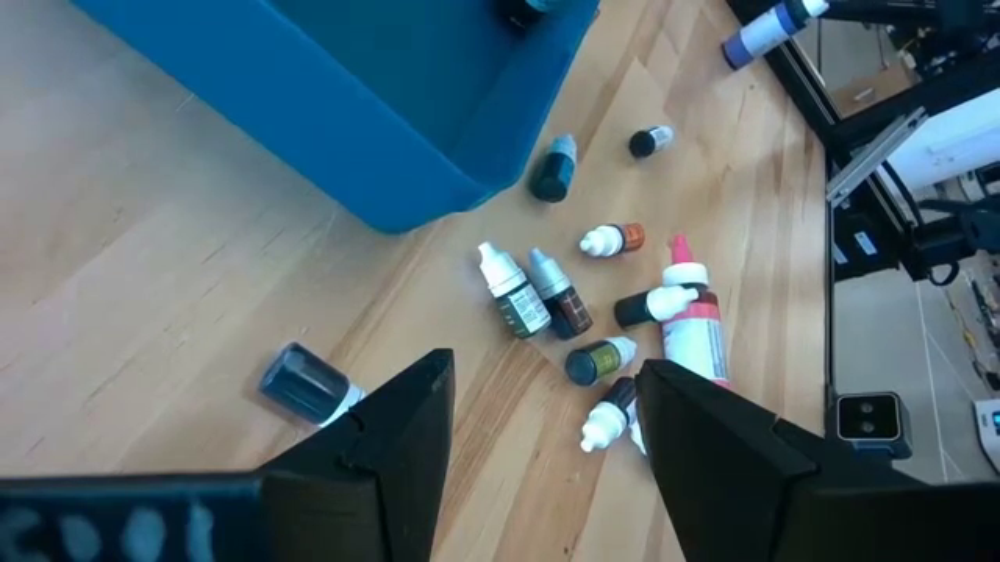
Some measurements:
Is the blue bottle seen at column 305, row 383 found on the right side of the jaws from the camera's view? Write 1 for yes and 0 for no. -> 0
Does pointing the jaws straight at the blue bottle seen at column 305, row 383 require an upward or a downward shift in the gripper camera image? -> Down
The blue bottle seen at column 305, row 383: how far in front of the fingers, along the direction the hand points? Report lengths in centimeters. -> 5.1 centimeters
